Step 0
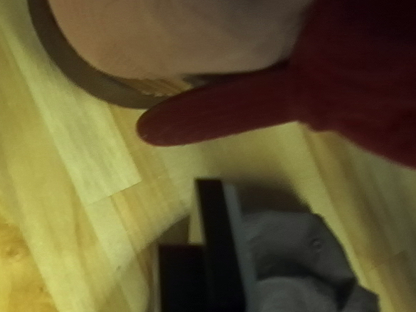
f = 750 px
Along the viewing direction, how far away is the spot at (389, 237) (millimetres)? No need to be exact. 622 millimetres
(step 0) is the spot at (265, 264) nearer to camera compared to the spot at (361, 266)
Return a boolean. True
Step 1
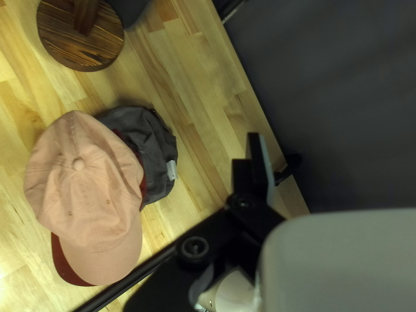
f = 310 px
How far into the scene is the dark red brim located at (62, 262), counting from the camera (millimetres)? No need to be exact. 500 millimetres
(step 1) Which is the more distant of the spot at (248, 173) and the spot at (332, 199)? The spot at (332, 199)
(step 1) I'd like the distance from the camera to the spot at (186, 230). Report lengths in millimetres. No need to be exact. 654 millimetres
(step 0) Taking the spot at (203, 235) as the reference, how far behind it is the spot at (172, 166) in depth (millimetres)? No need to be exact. 417 millimetres
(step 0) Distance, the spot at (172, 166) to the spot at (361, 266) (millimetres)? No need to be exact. 174 millimetres
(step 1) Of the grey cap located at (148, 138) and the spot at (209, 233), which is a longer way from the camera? The grey cap located at (148, 138)
